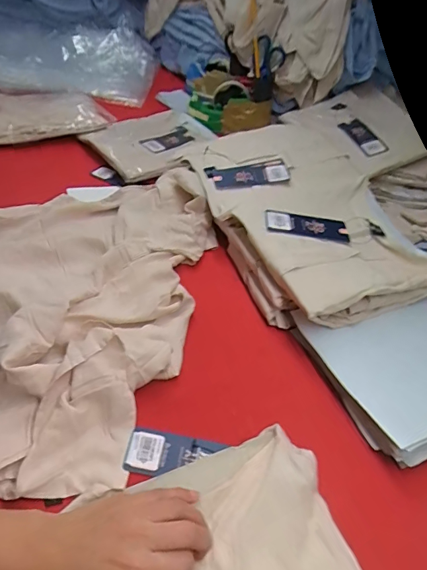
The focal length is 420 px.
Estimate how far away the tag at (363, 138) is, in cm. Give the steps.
Opposite edges: (344, 122), (377, 155)
Real span: about 8.9 cm
Span in pixels = sqrt((377 - 344)^2 + (155 - 122)^2) = 47 px
Distance from the camera = focal length * real span / span in pixels = 420 * 8.9 / 47 = 79.5 cm
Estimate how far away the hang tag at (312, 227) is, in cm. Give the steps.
Opposite edges: (265, 220), (348, 233)
Real span: about 11.9 cm
Span in pixels = sqrt((348 - 265)^2 + (233 - 220)^2) = 84 px
Distance from the camera = focal length * real span / span in pixels = 420 * 11.9 / 84 = 59.5 cm
